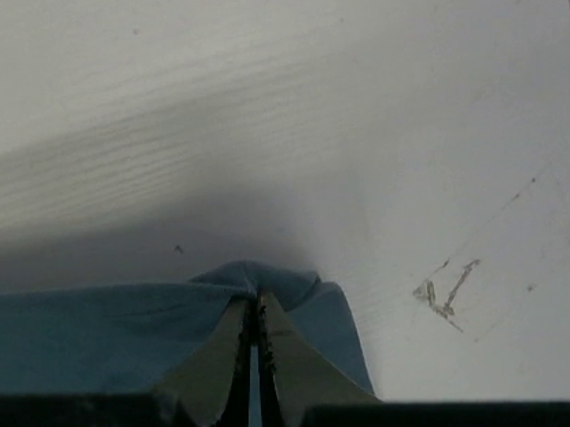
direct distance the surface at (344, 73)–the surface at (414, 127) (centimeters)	4.1
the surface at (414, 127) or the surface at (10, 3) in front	surface at (10, 3)
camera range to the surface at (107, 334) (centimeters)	23.4
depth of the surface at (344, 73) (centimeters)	24.4
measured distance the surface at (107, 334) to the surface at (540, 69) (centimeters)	23.3
